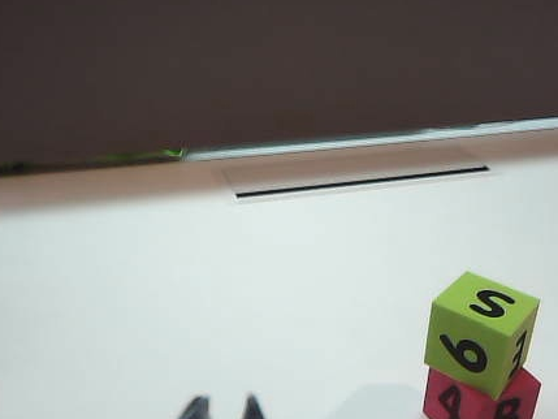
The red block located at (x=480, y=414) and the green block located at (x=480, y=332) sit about 5.4 cm from each other.
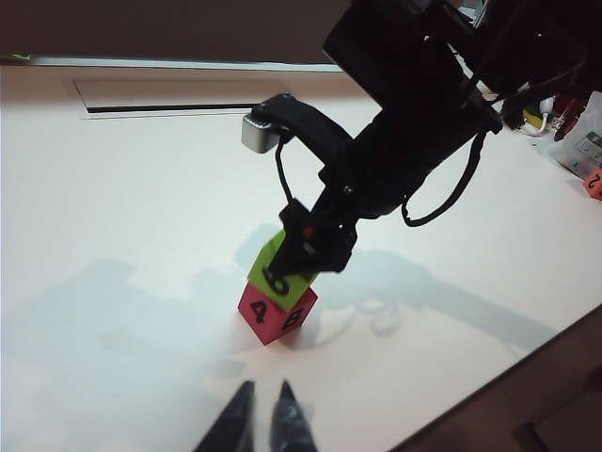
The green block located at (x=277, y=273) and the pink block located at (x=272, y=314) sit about 4.9 cm from each other.
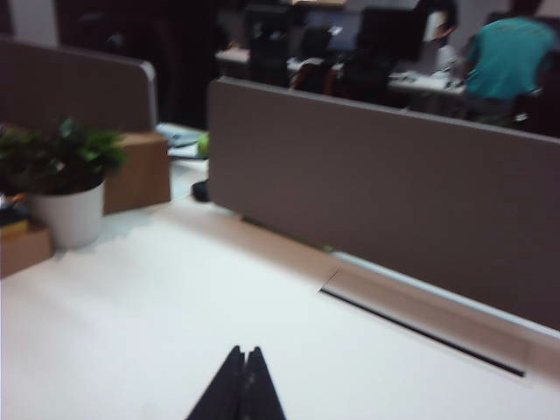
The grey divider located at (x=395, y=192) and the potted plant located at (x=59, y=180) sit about 68.0 cm from each other.
